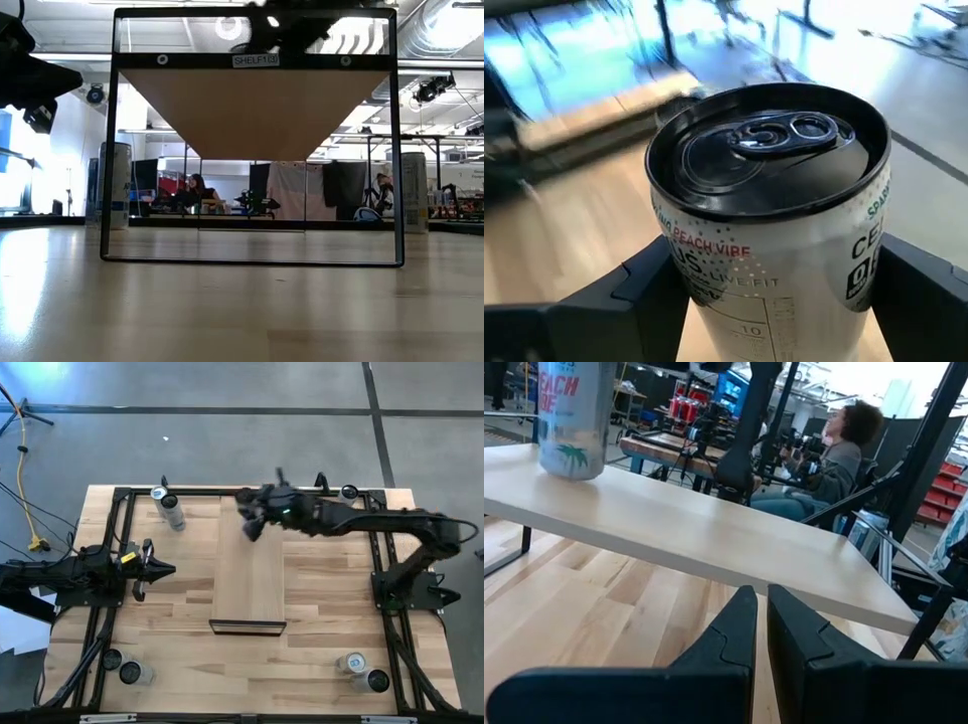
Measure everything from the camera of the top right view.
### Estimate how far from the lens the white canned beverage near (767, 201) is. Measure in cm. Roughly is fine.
I'd say 6 centimeters.

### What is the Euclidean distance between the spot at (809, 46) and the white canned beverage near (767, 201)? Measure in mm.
It's about 3044 millimeters.

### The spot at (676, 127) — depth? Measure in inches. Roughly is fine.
Looks like 3 inches.

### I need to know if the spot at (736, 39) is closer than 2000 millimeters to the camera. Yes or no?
no

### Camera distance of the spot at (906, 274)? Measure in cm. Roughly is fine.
I'd say 7 centimeters.

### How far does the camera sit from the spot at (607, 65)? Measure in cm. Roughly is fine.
Close to 272 centimeters.

